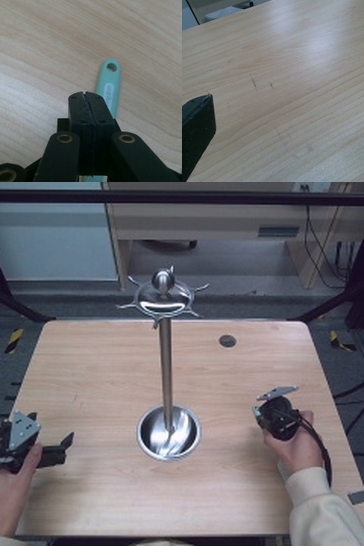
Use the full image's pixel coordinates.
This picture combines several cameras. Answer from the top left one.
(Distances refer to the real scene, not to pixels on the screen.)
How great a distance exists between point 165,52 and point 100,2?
7.4cm

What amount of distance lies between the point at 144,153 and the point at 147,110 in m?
0.090

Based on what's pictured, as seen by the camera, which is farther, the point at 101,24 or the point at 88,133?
the point at 101,24

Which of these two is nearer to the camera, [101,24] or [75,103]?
[75,103]

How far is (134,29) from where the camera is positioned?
174mm

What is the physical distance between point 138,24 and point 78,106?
119mm

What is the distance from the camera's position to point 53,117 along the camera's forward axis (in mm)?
134

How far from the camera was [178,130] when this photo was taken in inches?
5.95

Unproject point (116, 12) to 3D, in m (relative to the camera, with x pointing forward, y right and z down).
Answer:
(0.176, 0.022, -0.071)

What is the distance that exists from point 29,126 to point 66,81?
4.4 cm

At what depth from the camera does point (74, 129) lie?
0.255 ft

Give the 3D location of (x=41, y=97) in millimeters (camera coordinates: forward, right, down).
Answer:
(137, -37, 5)

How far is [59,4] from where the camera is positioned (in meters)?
0.167

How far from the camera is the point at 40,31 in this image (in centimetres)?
15.5

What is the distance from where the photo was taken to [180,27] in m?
0.185

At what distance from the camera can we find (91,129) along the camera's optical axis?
0.078 m

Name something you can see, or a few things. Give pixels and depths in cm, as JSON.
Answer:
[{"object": "mint handle", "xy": [110, 84], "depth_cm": 14.6}]

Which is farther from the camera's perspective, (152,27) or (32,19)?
(152,27)
